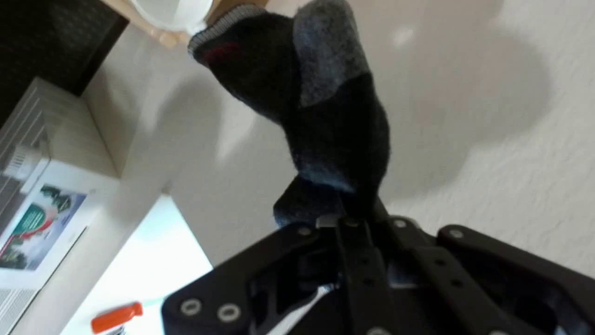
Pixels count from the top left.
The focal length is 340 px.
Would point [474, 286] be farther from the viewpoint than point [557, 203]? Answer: no
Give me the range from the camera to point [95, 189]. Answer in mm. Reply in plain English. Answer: 655 mm.
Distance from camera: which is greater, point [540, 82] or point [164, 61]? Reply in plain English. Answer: Point [164, 61] is further away.
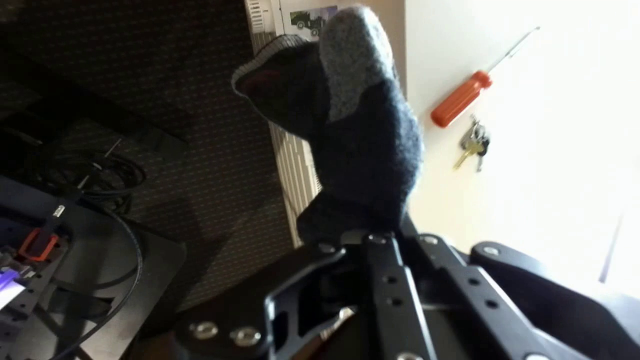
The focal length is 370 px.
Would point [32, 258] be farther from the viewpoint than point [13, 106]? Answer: no
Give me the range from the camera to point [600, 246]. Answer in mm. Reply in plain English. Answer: 693 mm.
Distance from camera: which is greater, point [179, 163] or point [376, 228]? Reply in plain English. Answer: Point [179, 163] is further away.
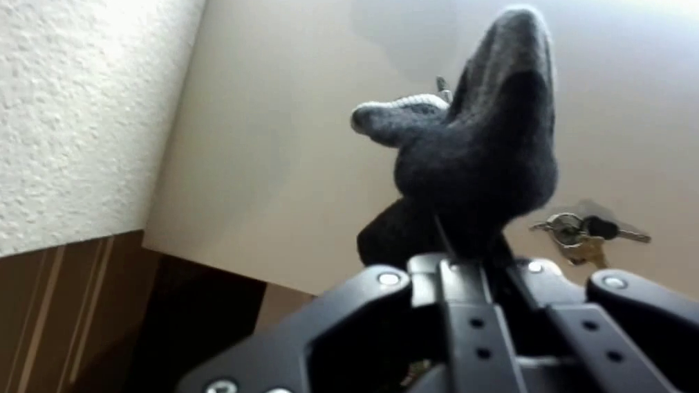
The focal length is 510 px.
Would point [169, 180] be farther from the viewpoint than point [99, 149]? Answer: yes
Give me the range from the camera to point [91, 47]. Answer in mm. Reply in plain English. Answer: 274 mm.
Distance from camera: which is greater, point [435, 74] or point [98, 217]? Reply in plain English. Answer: Point [435, 74] is further away.
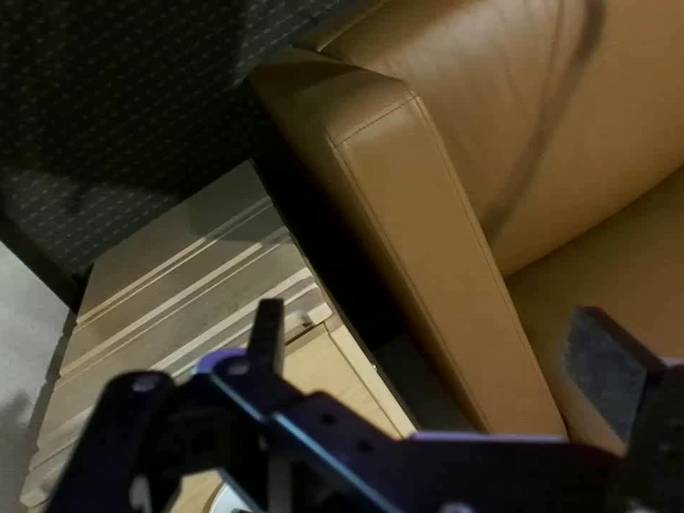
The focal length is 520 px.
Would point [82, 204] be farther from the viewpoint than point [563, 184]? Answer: yes
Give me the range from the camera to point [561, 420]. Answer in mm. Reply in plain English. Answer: 692 mm.
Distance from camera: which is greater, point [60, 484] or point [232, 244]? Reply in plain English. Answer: Point [232, 244] is further away.
